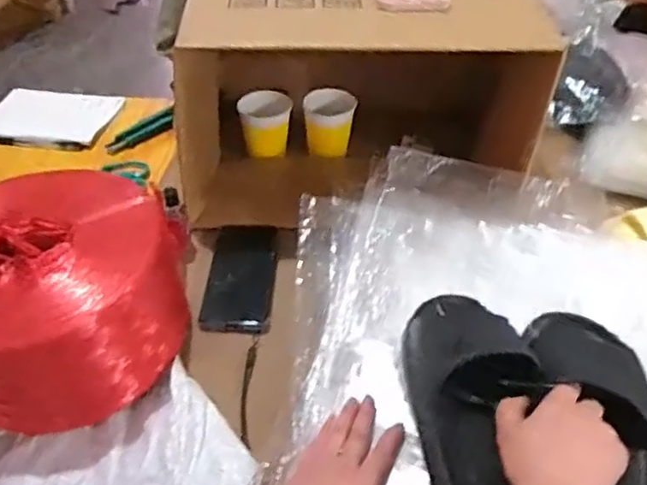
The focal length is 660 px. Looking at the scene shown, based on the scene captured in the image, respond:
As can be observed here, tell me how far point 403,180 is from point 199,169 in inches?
10.05

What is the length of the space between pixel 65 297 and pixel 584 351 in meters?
0.467

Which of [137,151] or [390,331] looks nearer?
[390,331]

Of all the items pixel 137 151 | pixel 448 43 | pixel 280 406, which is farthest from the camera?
pixel 137 151

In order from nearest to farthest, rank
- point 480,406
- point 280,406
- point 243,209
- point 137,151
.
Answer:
point 480,406
point 280,406
point 243,209
point 137,151

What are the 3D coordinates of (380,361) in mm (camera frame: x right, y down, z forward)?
(57, 120, 664)

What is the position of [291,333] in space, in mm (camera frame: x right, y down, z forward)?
(-33, 92, 665)

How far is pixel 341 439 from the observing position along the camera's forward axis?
0.585m

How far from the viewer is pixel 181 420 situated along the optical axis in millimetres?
599

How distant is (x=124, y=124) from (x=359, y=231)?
51.4cm

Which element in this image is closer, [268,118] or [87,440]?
[87,440]

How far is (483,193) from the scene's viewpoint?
0.795 metres

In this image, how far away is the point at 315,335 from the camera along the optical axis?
66.4cm

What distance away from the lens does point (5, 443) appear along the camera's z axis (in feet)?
2.020

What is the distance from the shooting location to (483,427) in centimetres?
55.4

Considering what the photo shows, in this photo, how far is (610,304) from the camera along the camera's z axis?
70.7 cm

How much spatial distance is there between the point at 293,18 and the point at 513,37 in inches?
9.28

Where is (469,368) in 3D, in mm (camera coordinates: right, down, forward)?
(122, 106, 560)

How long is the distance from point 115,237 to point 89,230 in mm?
33

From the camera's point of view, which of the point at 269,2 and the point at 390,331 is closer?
the point at 390,331

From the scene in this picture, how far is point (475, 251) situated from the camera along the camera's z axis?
75.2 centimetres

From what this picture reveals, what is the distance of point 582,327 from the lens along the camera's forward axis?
67.3 cm

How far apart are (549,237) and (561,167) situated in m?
0.256
